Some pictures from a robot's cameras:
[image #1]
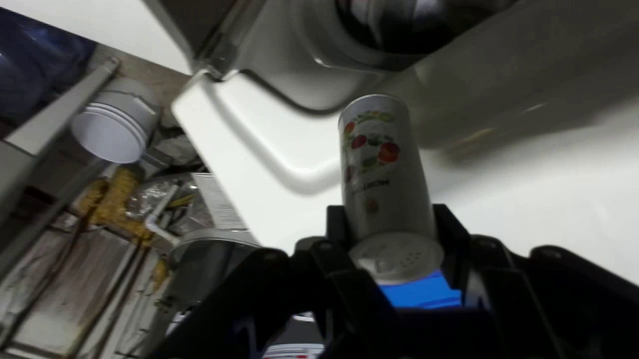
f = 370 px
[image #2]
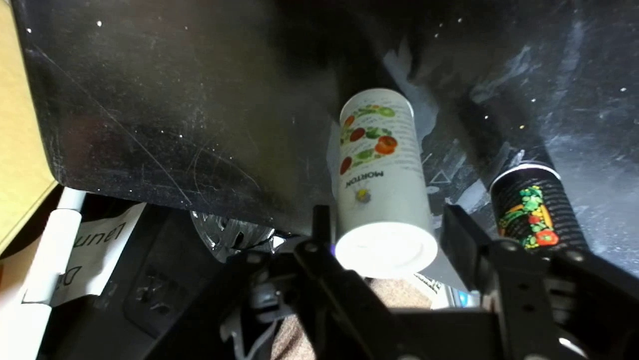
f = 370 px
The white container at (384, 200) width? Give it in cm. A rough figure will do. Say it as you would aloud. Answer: Four centimetres.
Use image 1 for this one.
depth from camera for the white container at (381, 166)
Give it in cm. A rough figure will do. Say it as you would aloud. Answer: Fifteen centimetres.
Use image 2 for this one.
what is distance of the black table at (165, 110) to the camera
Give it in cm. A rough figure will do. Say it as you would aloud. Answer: Twenty-one centimetres.
